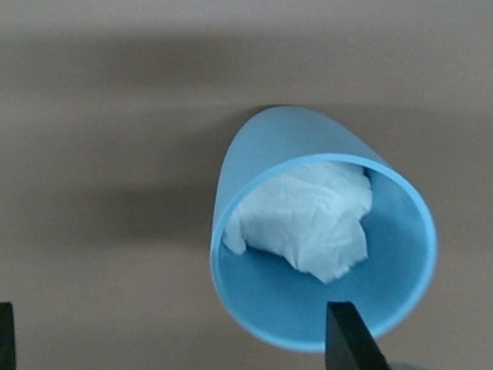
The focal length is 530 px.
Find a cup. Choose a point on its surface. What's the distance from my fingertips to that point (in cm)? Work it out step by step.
Where the fingertips would meet: pixel (171, 313), depth ≈ 16.4 cm
Cup: pixel (277, 302), depth ≈ 21.5 cm
Forward = object depth − fingertip depth = 21.5 − 16.4 = 5.1 cm
Right of the fingertips ≈ 4.0 cm
Down from the fingertips ≈ 1.5 cm
Straight-line distance = √(forward² + right² + down²) = √(5.1² + 4.0² + 1.5²) = 6.7 cm
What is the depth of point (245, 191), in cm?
17.8
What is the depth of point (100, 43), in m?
0.264
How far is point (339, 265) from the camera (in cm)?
22.8
